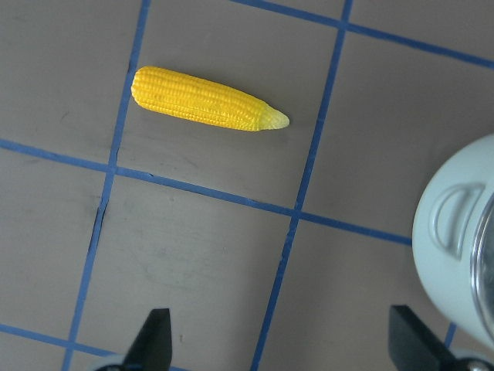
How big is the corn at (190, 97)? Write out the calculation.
True size ≈ 18.3 cm
Opposite edges: (133, 83), (288, 122)
Apparent size = sqrt((288 - 133)^2 + (122 - 83)^2) = 160 px
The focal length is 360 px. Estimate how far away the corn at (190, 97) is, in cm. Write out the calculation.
Depth = focal length * true size / apparent size = 360 * 18.3 / 160 = 41.2 cm
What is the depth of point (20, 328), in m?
0.466
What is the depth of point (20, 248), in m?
0.458
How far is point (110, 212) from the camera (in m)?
0.456
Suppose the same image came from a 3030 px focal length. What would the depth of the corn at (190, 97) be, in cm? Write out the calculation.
Depth = focal length * true size / apparent size = 3030 * 18.3 / 160 = 346.6 cm
